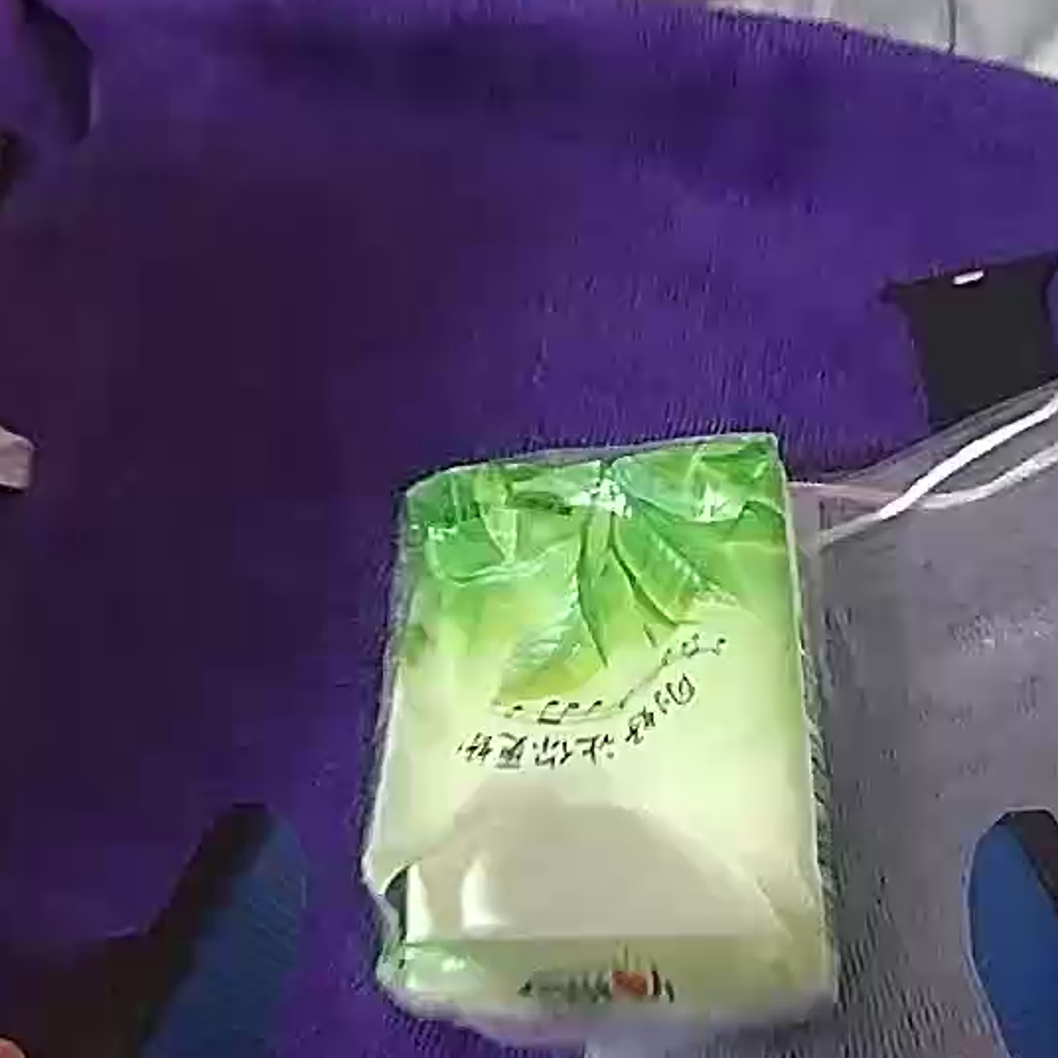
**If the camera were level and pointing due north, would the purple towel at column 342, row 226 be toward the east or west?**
west

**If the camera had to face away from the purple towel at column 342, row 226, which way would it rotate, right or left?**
right

